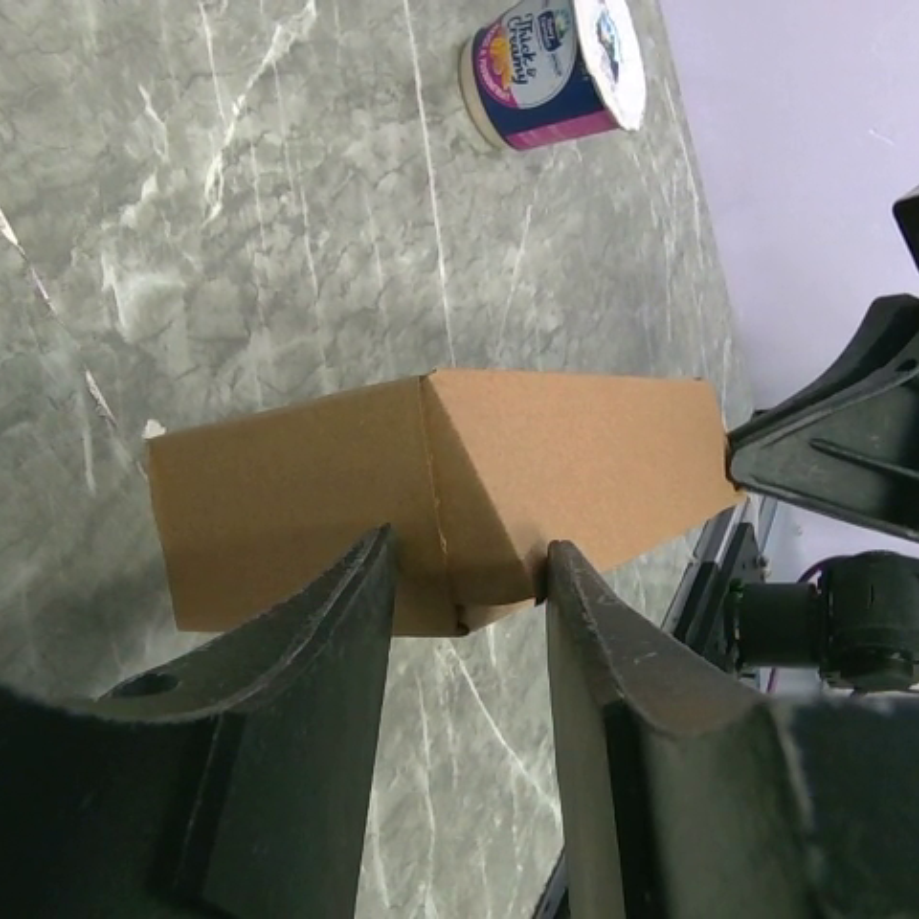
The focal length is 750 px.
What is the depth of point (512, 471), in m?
0.155
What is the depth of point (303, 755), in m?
0.081
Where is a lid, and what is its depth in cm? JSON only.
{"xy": [627, 110], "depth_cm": 33.1}
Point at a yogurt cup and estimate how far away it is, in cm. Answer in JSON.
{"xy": [550, 75], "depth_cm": 30.9}
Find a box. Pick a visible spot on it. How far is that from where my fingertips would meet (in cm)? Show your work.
Where the fingertips would meet: pixel (469, 553), depth ≈ 14.9 cm
Box: pixel (487, 464), depth ≈ 15.0 cm
Ahead = object depth − fingertip depth = 15.0 − 14.9 = 0.1 cm
Right of the fingertips ≈ 0.4 cm
Down from the fingertips ≈ -1.8 cm
Straight-line distance = √(ahead² + right² + down²) = √(0.1² + 0.4² + (-1.8)²) = 1.8 cm
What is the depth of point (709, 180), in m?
0.682
